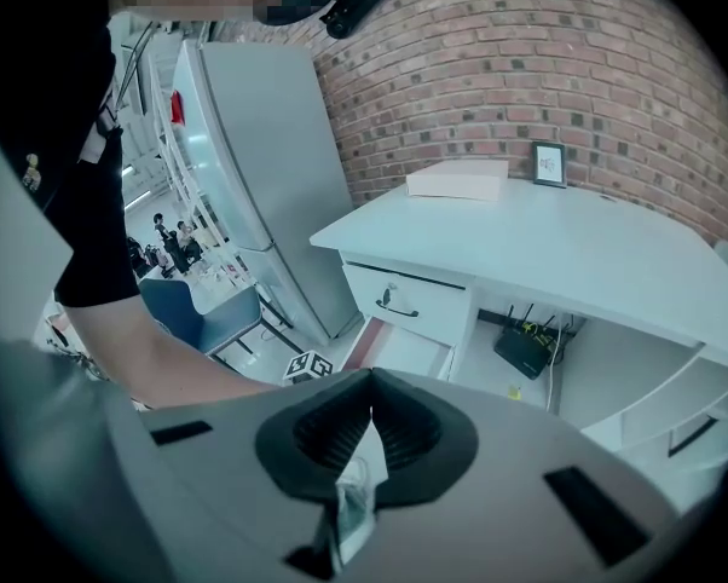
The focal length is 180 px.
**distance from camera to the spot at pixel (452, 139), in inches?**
I'd estimate 20.2 in.

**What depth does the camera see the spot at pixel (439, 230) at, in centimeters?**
The camera is 29.4 cm from the spot at pixel (439, 230).

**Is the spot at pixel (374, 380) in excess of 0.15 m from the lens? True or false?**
false

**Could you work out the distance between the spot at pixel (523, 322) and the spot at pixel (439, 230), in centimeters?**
Just about 84.2 cm.

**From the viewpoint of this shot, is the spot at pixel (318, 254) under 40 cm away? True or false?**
false

